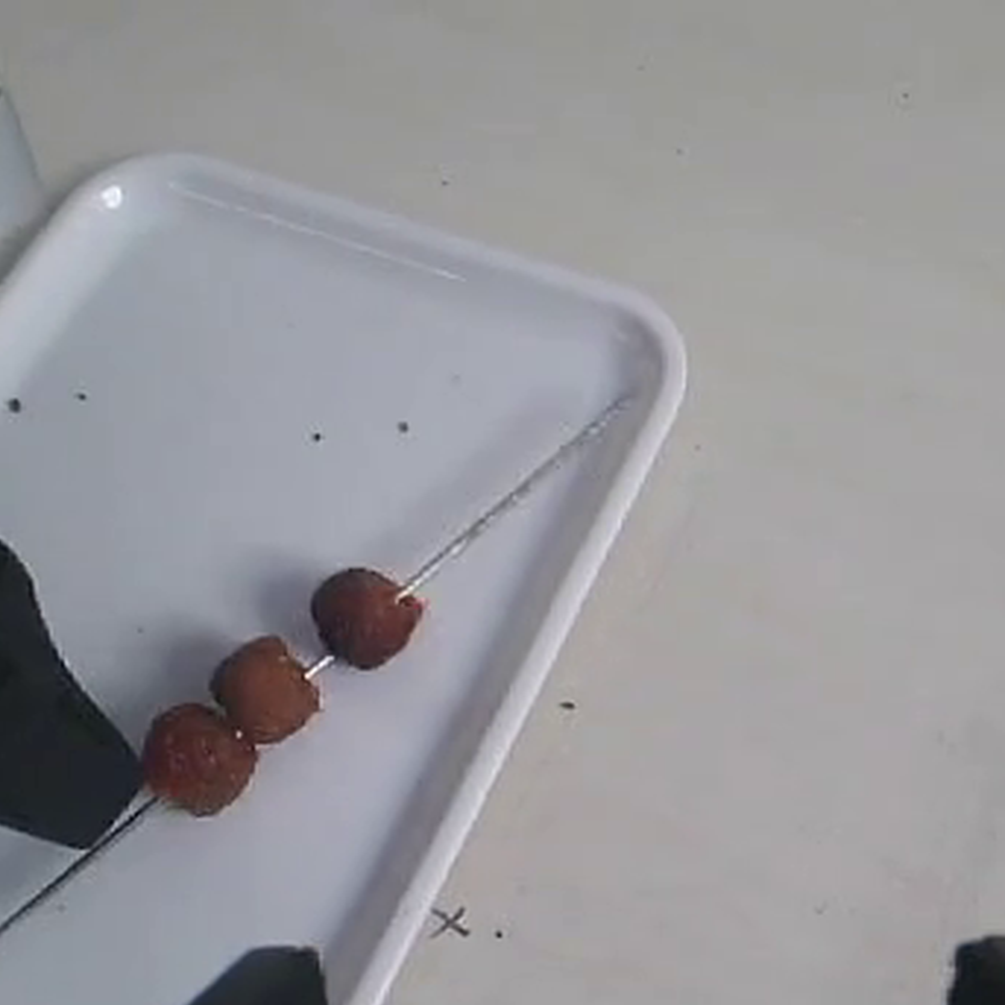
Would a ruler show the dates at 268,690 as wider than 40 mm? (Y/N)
N.
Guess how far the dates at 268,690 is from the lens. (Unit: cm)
34.1
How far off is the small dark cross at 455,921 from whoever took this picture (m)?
0.336
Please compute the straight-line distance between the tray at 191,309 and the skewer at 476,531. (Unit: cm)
11.6
